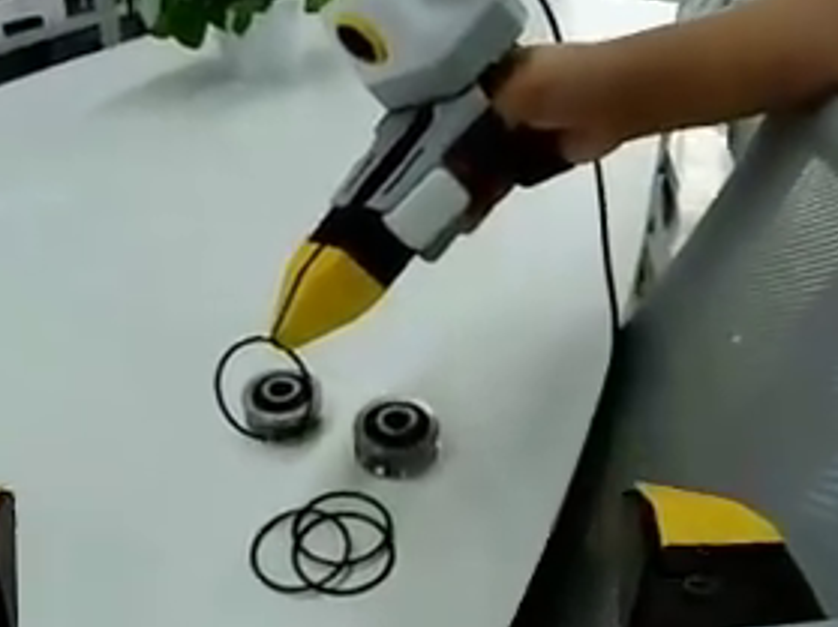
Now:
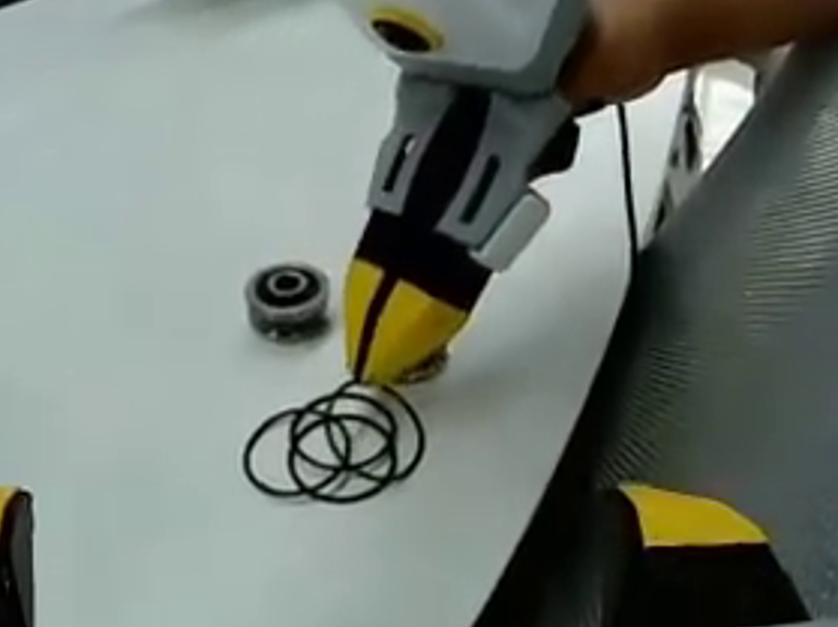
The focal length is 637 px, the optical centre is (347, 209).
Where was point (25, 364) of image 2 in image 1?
[31, 467]
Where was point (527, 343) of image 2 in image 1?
[513, 420]
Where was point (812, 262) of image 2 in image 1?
[780, 340]
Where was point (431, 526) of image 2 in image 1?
[429, 610]
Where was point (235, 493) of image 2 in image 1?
[238, 586]
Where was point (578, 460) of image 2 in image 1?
[567, 533]
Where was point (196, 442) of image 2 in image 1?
[195, 533]
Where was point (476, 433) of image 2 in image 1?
[467, 520]
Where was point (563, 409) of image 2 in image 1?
[549, 492]
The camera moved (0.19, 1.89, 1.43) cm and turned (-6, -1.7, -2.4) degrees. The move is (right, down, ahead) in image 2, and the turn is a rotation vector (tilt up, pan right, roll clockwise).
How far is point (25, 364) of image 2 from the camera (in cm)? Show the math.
In image 1: (31, 467)
Lens distortion: too large to triangulate
Depth ≈ 28.8 cm
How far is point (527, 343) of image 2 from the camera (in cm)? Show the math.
In image 1: (513, 420)
Lens distortion: too large to triangulate
Depth ≈ 29.5 cm
